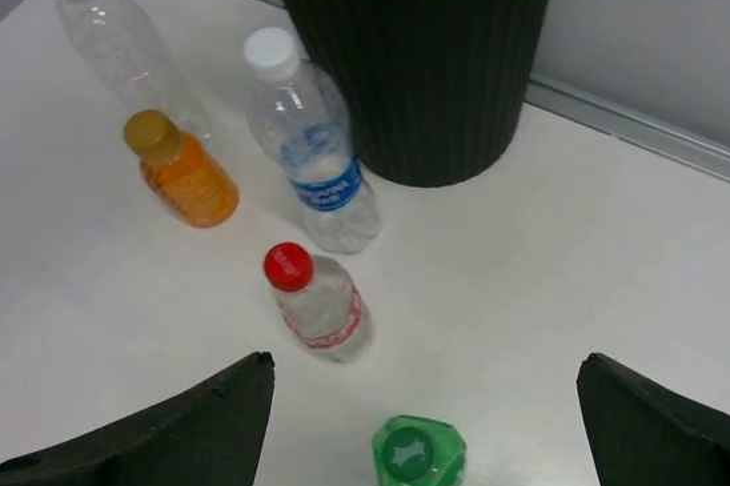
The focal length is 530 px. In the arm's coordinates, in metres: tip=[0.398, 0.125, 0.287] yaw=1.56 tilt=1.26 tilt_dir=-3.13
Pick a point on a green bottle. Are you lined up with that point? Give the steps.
Green bottle: pixel (418, 464)
Going straight down, the gripper lands at: (449, 443)
Error right in the picture ~ -0.015 m
Error up in the picture ~ -0.014 m
Picture right, in the arm's axes = (cos(yaw), sin(yaw)) = (cos(1.56), sin(1.56)) = (0.011, 1.000)
Picture up, in the arm's axes = (-sin(yaw), cos(yaw)) = (-1.000, 0.011)
Move = error right * picture right + error up * picture up = -0.015 * (0.011, 1.000) + (-0.014) * (-1.000, 0.011) = (0.014, -0.015) m
New position = tip + move = (0.398, 0.125) + (0.014, -0.015) = (0.412, 0.110) m
Length of the move = sqrt(0.014**2 + (-0.015)**2) = 0.021 m
Lined up (within 0.02 m)? 0.021 >= 0.02, so no
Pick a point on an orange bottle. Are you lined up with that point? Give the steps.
Orange bottle: pixel (184, 171)
Going straight down, the gripper lands at: (449, 443)
Error right in the picture ~ -0.225 m
Error up in the picture ~ 0.236 m
Picture right, in the arm's axes = (cos(yaw), sin(yaw)) = (cos(1.56), sin(1.56)) = (0.011, 1.000)
Picture up, in the arm's axes = (-sin(yaw), cos(yaw)) = (-1.000, 0.011)
Move = error right * picture right + error up * picture up = -0.225 * (0.011, 1.000) + 0.236 * (-1.000, 0.011) = (-0.238, -0.222) m
New position = tip + move = (0.398, 0.125) + (-0.238, -0.222) = (0.160, -0.097) m
Length of the move = sqrt((-0.238)**2 + (-0.222)**2) = 0.325 m
Lined up (within 0.02 m)? 0.325 >= 0.02, so no
